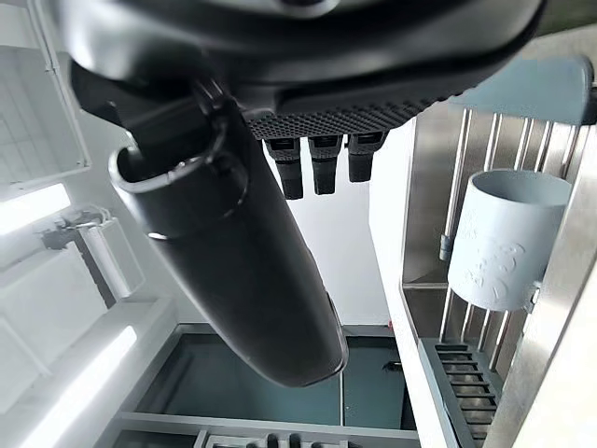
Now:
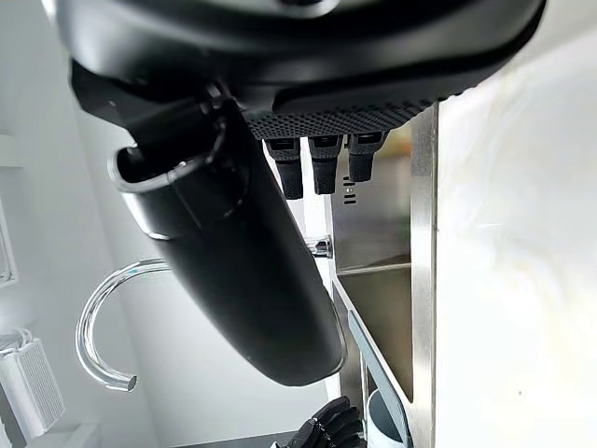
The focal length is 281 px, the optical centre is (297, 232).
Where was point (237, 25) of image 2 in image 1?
on the gripper
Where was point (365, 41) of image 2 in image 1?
on the gripper
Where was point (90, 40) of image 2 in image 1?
on the gripper
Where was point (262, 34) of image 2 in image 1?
on the gripper
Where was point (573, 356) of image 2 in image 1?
out of view
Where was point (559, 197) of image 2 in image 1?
out of view
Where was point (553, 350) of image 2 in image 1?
out of view
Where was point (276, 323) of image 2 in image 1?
on the gripper
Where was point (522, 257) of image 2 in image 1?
out of view
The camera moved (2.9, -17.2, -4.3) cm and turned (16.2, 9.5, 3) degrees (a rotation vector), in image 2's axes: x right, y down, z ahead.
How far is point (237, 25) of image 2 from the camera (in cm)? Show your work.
Same point in image 1: it moves with the camera, so can't triangulate
Estimated depth ≈ 4.3 cm
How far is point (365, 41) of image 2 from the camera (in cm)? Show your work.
Same point in image 1: it moves with the camera, so can't triangulate
Estimated depth ≈ 4.7 cm
